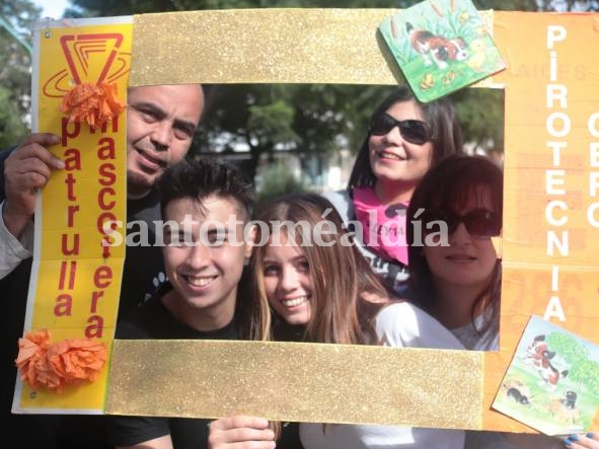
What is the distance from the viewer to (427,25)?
6.21 feet

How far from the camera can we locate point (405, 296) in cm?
241

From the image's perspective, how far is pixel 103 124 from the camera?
198cm

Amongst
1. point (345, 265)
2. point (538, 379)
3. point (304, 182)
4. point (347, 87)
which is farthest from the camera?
point (304, 182)

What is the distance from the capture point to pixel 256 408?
6.20 ft

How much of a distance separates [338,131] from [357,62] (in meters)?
13.0

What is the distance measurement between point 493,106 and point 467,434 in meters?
8.76

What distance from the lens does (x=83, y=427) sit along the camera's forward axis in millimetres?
2242

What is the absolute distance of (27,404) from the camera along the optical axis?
6.28 ft

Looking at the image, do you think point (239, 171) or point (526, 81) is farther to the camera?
point (239, 171)

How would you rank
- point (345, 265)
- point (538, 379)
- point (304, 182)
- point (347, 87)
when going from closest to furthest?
1. point (538, 379)
2. point (345, 265)
3. point (347, 87)
4. point (304, 182)

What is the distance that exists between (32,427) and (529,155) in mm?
1456

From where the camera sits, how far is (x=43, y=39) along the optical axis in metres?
2.01

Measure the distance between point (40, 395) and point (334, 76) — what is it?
100 cm

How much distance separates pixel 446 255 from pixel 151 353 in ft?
2.77

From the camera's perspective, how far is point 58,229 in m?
1.97

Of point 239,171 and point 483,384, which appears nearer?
point 483,384

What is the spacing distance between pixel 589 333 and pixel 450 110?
147 cm

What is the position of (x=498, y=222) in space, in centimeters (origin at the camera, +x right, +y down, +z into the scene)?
(52, -1, 219)

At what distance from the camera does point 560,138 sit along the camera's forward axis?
1881mm

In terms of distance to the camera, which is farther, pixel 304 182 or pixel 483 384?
pixel 304 182

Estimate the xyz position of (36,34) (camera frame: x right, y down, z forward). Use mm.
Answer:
(-643, -464, 2017)

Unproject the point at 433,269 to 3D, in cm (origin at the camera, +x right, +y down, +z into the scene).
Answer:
(37, 12, 231)
